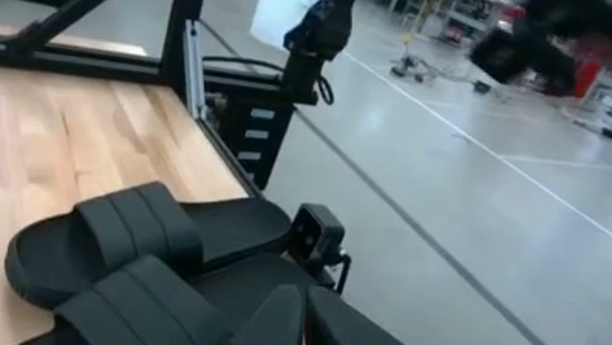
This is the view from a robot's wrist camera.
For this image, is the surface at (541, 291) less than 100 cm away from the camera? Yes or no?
No
